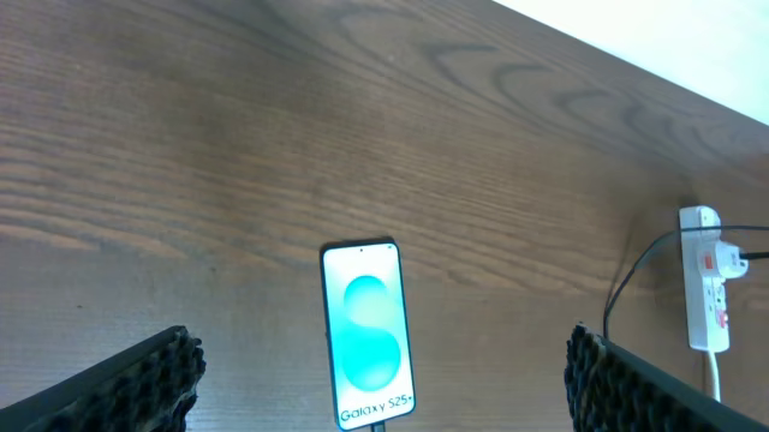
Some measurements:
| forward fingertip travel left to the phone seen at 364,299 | 21.2cm |
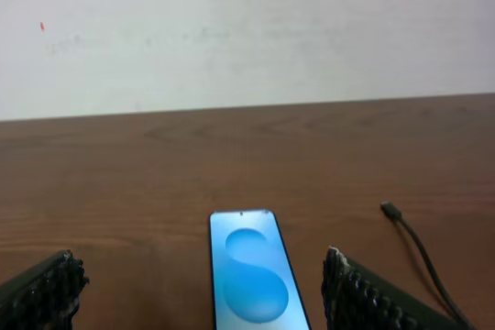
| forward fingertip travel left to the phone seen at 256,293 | 10.7cm |
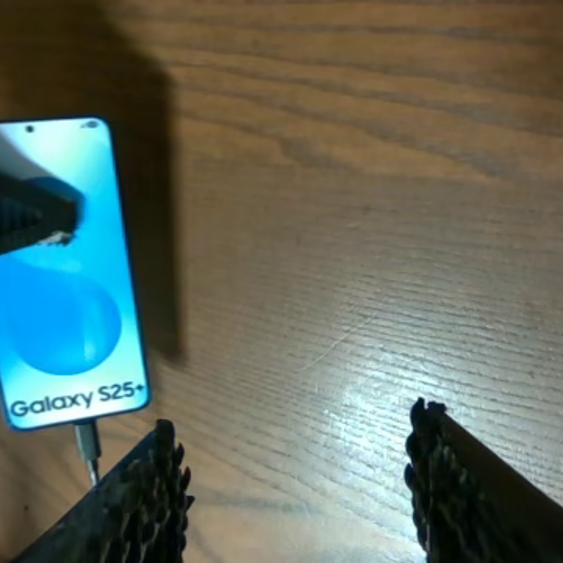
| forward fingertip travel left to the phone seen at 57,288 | 15.5cm |
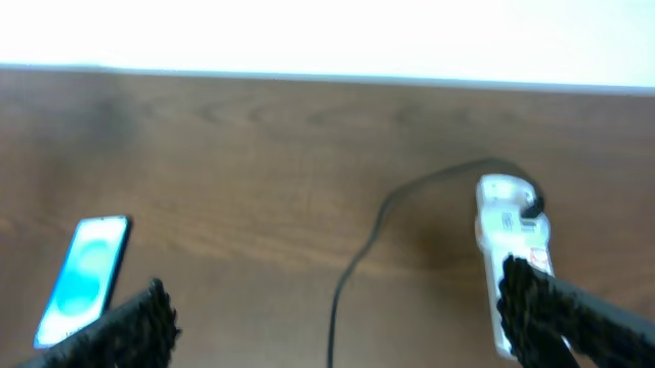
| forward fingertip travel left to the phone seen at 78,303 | 22.9cm |
